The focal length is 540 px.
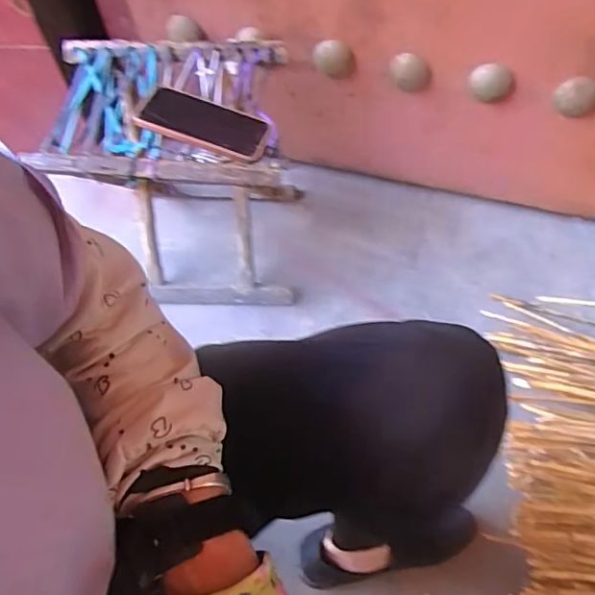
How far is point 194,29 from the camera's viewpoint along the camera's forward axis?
0.867 m

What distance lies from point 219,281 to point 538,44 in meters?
0.591

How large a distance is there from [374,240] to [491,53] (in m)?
0.359

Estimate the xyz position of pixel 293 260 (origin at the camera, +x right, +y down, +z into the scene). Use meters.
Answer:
(-0.006, -0.067, 0.974)

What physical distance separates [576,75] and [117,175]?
62.1cm

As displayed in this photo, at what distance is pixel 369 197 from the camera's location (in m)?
1.045

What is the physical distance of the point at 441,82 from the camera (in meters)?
0.806

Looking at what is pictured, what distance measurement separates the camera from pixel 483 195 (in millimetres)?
1000

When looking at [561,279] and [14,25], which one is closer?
[14,25]

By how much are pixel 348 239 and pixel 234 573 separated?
0.760 metres

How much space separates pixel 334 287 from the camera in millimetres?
943

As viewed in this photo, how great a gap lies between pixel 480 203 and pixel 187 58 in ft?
1.882

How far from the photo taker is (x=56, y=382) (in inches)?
10.64

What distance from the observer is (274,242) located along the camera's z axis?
989mm

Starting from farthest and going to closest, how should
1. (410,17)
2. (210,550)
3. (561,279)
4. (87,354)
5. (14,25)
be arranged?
(561,279), (14,25), (410,17), (87,354), (210,550)

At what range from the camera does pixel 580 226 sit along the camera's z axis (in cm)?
99.0

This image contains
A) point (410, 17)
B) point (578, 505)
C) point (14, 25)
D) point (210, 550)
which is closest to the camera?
point (210, 550)

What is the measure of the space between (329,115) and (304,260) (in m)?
0.249

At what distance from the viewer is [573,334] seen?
0.873 metres

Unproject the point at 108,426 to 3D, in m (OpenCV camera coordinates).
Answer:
(-0.109, 0.074, 0.312)

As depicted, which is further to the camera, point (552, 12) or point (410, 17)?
point (410, 17)

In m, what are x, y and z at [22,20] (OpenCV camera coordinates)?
(-0.415, -0.418, 0.842)

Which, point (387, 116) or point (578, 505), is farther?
point (387, 116)
